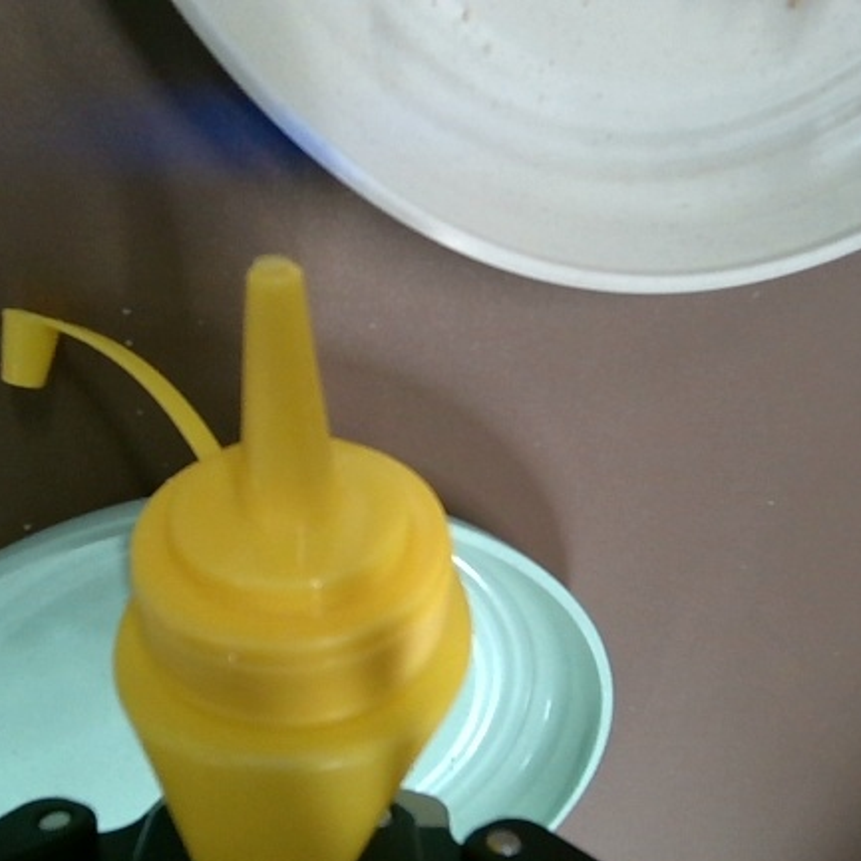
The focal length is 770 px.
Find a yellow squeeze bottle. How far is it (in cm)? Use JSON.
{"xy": [297, 631], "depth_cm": 9.1}
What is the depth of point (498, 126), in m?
0.13
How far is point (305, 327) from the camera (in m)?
0.09
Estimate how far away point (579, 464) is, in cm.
19.1
